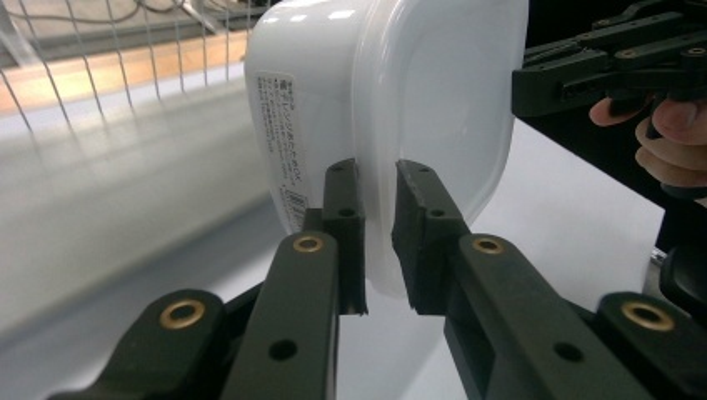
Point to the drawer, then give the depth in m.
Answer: not in frame
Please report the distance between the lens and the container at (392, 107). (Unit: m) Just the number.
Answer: 0.113
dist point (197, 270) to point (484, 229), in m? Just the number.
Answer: 0.267
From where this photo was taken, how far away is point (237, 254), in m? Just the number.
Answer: 0.277
